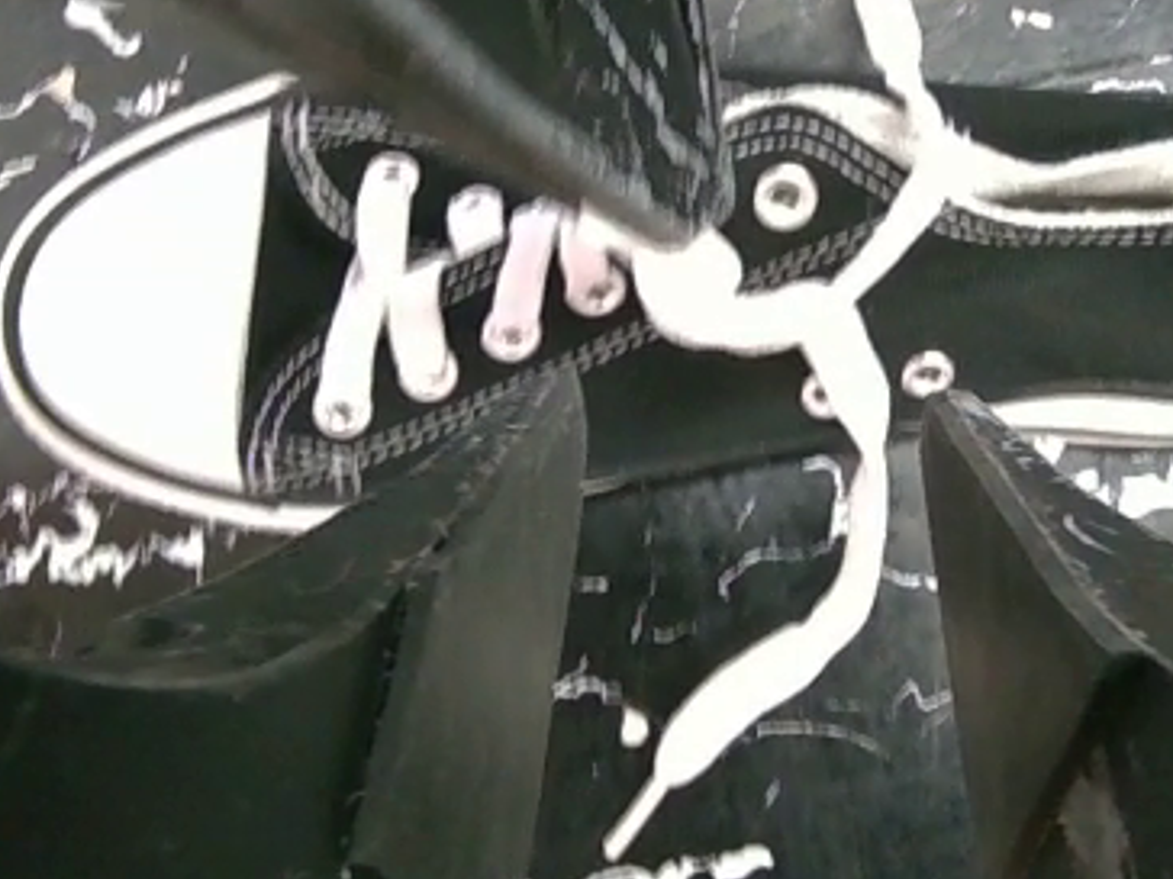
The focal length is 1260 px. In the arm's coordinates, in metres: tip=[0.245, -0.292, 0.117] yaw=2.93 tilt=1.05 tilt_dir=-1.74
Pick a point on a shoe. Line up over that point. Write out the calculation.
Shoe: pixel (272, 297)
Spot straight below the gripper: (789, 446)
Error right in the image ≈ -0.089 m
Error up in the image ≈ 0.024 m
Image right, in the arm's axes = (cos(yaw), sin(yaw)) = (cos(2.93), sin(2.93)) = (-0.978, 0.210)
Image up, in the arm's axes = (-sin(yaw), cos(yaw)) = (-0.210, -0.978)
Move = error right × image right + error up × image up = -0.089 × (-0.978, 0.210) + 0.024 × (-0.210, -0.978) = (0.082, -0.042) m
Goal = tip + move = (0.245, -0.292) + (0.082, -0.042) = (0.327, -0.334) m
Length of the move = √(0.082² + (-0.042)²) = 0.092 m
Lined up before the move (within 0.02 m)? 0.092 ≥ 0.02, so no
